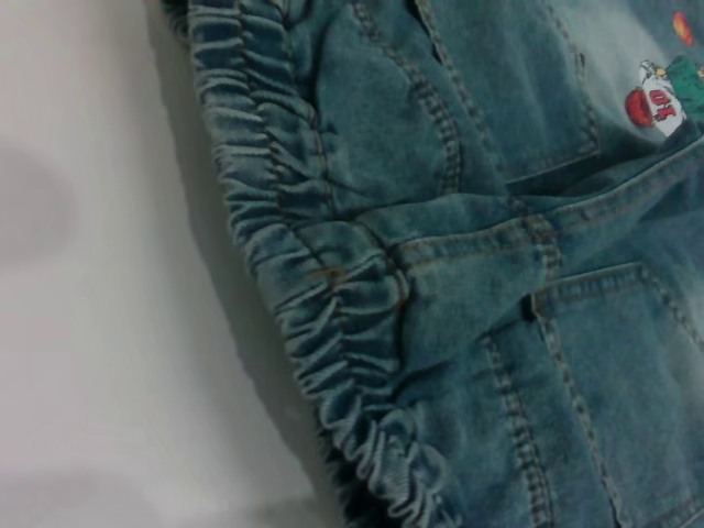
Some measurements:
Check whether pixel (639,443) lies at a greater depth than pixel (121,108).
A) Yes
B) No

A

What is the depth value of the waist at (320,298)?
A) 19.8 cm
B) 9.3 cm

A

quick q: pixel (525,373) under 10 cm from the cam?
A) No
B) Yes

A

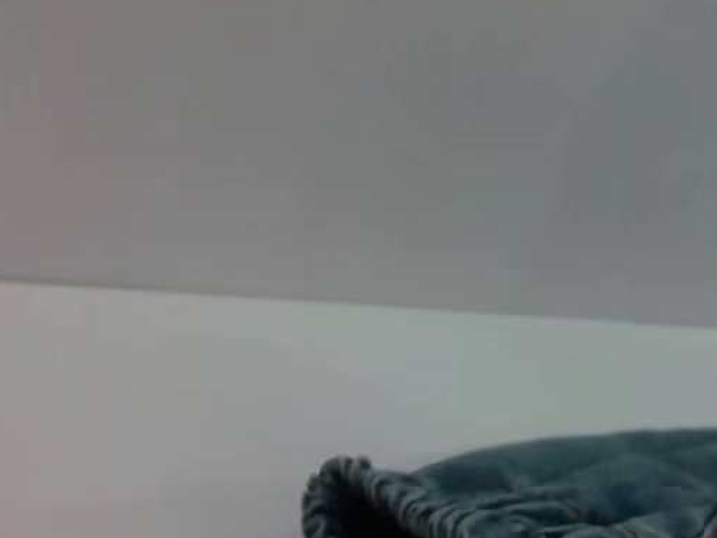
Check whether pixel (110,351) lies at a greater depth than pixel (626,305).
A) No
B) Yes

A

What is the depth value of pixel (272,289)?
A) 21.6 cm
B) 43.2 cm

B

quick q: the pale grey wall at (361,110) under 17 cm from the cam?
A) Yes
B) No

B

